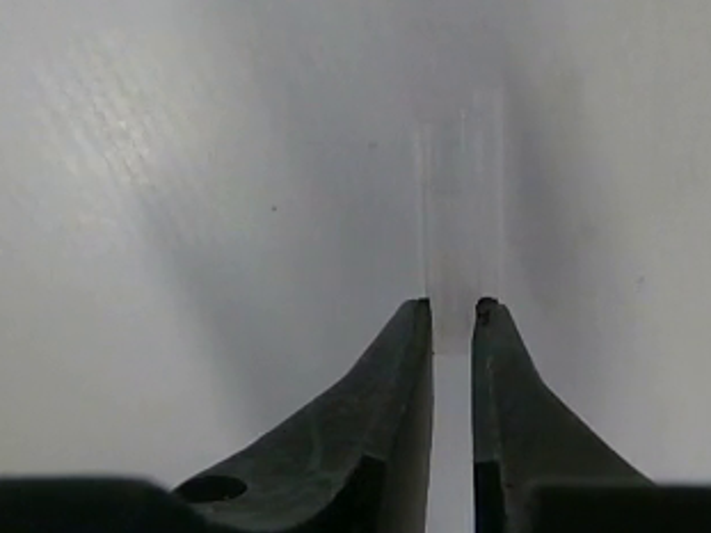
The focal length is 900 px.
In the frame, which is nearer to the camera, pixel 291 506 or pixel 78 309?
pixel 291 506

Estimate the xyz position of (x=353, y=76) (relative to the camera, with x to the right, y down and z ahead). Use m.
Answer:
(0.000, -0.037, 0.175)

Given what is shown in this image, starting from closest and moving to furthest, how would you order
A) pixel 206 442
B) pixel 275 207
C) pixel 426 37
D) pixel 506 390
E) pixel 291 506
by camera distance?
pixel 291 506, pixel 506 390, pixel 426 37, pixel 275 207, pixel 206 442

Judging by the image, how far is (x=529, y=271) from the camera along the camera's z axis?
198 mm

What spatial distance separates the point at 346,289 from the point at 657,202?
71 mm

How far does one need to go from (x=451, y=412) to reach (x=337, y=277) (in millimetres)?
46

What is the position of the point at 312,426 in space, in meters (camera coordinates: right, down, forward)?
(-0.004, 0.016, 0.094)

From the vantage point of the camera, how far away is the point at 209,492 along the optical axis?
0.08m

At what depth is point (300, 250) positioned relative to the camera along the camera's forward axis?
0.643 ft

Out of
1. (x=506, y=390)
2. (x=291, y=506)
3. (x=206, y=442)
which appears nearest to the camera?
(x=291, y=506)

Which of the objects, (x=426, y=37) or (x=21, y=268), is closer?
(x=426, y=37)

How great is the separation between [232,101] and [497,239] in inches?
2.46

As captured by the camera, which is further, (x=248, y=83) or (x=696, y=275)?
(x=696, y=275)

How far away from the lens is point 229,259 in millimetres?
197

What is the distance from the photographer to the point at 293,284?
0.20 metres

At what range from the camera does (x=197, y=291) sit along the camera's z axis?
20.2 centimetres

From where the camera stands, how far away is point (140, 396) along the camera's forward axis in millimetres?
217

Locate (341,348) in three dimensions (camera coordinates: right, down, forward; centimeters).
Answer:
(-0.3, 1.9, 21.0)

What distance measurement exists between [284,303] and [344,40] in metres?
0.06

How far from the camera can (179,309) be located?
20.4 cm

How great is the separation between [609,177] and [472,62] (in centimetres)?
4.0

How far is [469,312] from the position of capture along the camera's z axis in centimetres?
20.1

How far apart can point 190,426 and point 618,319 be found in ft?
0.34
